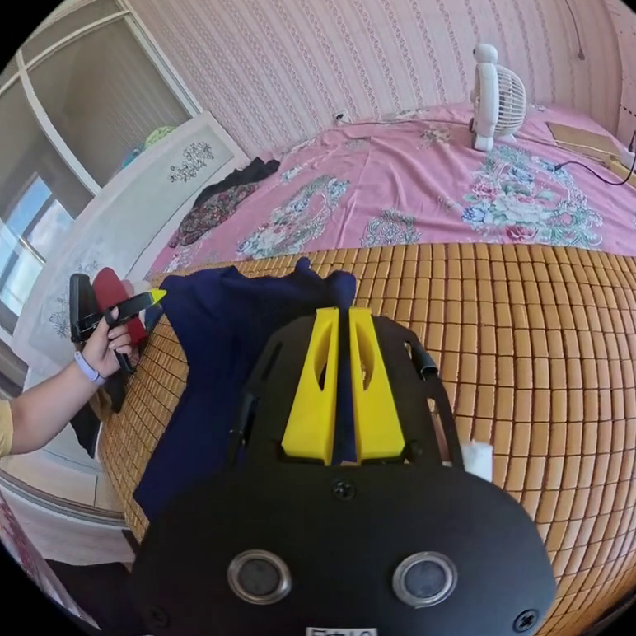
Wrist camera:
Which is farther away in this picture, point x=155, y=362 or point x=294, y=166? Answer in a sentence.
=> In this photo, of point x=155, y=362 and point x=294, y=166, the more distant one is point x=294, y=166.
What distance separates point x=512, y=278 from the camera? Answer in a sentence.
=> In camera coordinates, point x=512, y=278 has a depth of 0.246 metres.
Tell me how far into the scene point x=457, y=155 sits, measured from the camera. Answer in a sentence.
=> In camera coordinates, point x=457, y=155 has a depth of 0.441 metres.
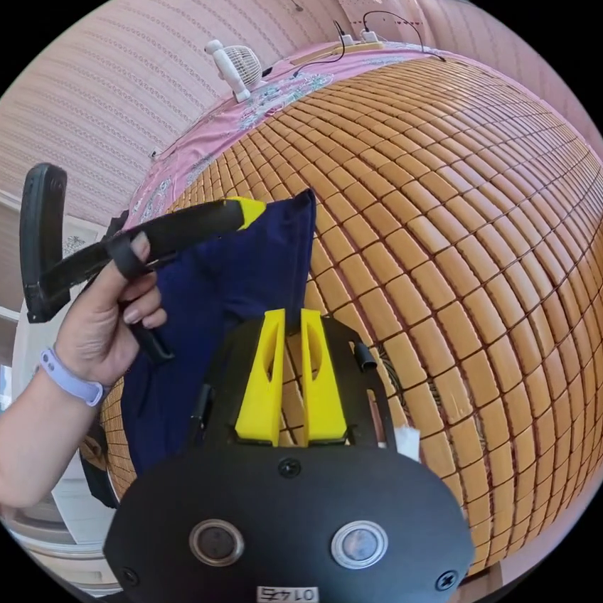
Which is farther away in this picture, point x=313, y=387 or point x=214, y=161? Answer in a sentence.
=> In this photo, of point x=313, y=387 and point x=214, y=161, the more distant one is point x=214, y=161.
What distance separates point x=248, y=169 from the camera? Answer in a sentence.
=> In camera coordinates, point x=248, y=169 has a depth of 0.281 metres.
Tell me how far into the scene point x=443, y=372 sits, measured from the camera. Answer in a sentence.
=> In camera coordinates, point x=443, y=372 has a depth of 0.109 metres.
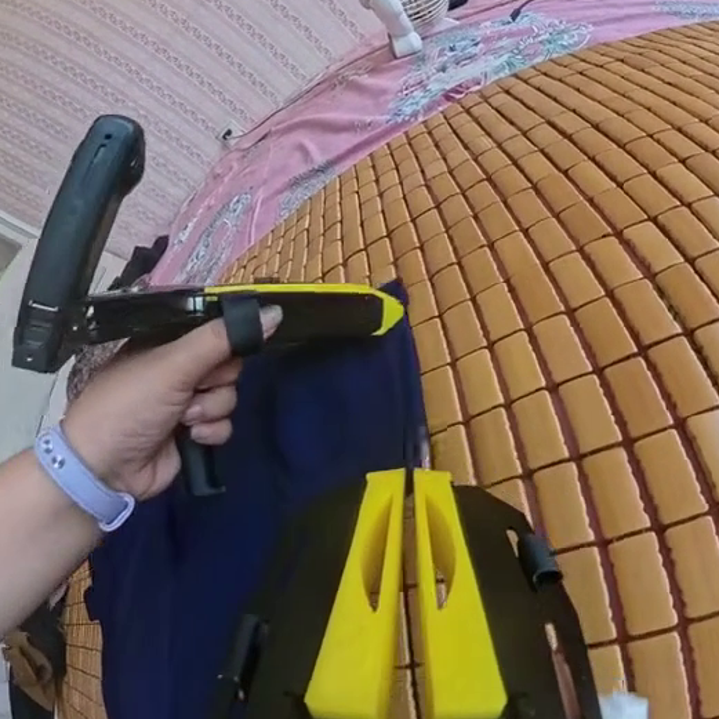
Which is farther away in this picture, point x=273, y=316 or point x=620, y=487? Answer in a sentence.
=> In this photo, of point x=273, y=316 and point x=620, y=487, the more distant one is point x=273, y=316.
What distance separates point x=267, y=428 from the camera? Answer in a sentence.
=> In camera coordinates, point x=267, y=428 has a depth of 0.275 metres.
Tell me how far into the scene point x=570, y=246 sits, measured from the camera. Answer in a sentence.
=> In camera coordinates, point x=570, y=246 has a depth of 0.195 metres.
